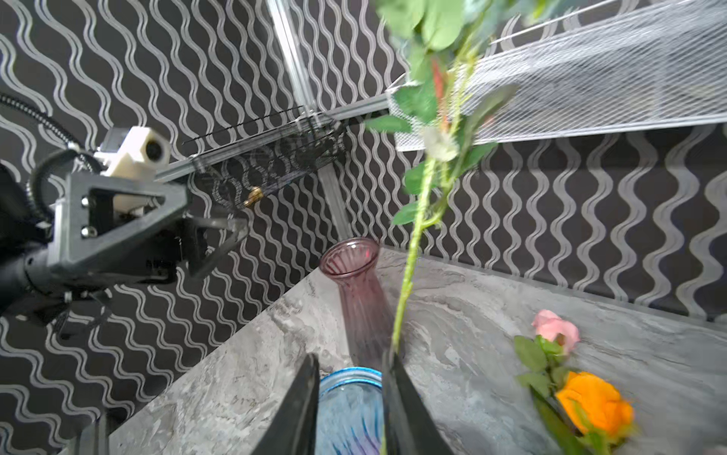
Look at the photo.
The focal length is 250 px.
- Robot, how far are your fingertips from the dark vase, in centimeters? Use a full sentence.
- The dark vase sits 33.6 cm from the gripper's fingertips.
- which way to nudge the arm for the orange rose, left or right
Use a full sentence.
- In this image, the orange rose sits on the gripper's right.
- Should you shift left or right to be lined up with the pink bloom? Use a full sentence.
- For alignment with the pink bloom, the direction of travel is right.
- How far ahead of the fingertips is the pink bloom, measured along the gripper's pointing direction, in centimeters? Use a full sentence.
- Looking down the gripper's axis, the fingertips are behind the pink bloom by 23.2 cm.
- Does the TCP fall short of the orange rose after 5.9 cm along its heading?
- Yes
- In the image seen by the wrist camera, must the arm shift upward or downward to aim at the orange rose? Use a full sentence.
- To be aimed dead at the orange rose, I should move in my camera view down.
